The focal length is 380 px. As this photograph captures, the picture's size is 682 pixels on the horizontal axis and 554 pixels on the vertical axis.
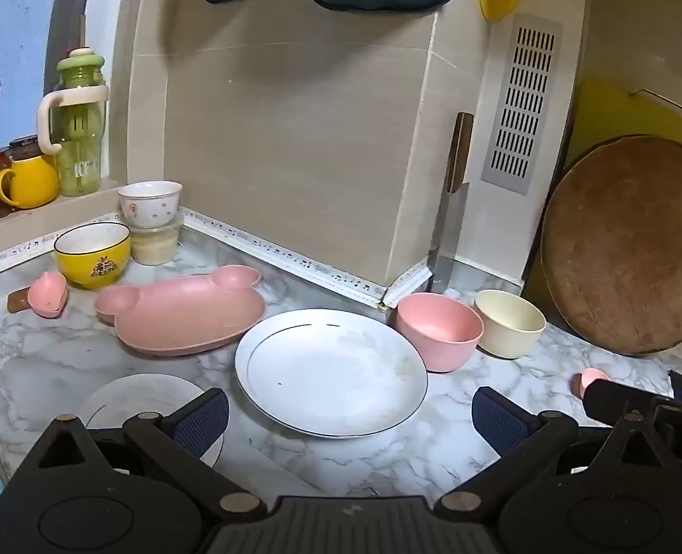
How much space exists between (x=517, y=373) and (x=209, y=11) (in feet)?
2.348

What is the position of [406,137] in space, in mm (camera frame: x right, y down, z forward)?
(70, -151, 386)

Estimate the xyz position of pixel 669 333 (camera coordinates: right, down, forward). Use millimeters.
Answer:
(570, 87, 468)

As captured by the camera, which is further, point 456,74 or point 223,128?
point 223,128

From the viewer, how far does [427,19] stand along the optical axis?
1.066 feet

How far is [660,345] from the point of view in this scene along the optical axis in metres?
0.483

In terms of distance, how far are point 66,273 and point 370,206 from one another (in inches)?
17.62

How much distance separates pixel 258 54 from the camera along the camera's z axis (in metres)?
0.451

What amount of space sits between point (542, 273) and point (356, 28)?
0.482 m

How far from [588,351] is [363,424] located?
43.5cm

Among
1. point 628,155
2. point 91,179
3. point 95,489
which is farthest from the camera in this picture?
point 91,179

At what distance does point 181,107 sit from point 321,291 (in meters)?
0.410

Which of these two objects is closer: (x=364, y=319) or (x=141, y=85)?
(x=364, y=319)

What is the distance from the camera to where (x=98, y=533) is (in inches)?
1.64

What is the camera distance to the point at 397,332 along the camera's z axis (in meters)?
0.444

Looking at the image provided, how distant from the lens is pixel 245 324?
457 mm

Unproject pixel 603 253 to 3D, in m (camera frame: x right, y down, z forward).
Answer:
(0.413, -0.043, 0.492)

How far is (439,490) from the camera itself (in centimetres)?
29.1

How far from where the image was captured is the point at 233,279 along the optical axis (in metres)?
0.537

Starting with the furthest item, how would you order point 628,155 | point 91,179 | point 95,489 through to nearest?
1. point 91,179
2. point 628,155
3. point 95,489

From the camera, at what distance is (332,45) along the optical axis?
1.282 ft

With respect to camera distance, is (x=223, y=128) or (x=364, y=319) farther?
(x=223, y=128)

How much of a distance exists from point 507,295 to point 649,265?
0.257 m
